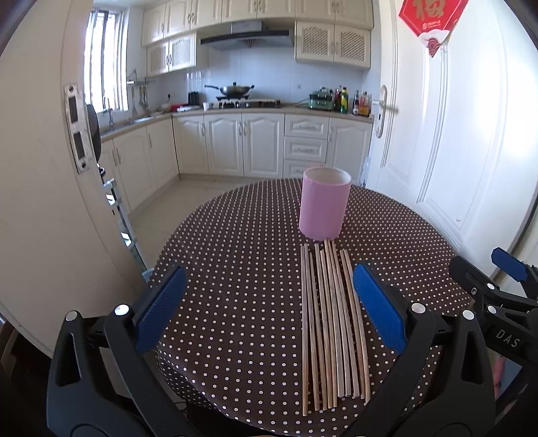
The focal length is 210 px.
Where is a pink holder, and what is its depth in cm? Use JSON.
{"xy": [323, 208], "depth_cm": 31.3}
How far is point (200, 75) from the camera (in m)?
2.029
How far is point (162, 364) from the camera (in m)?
0.156
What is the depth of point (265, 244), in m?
0.336
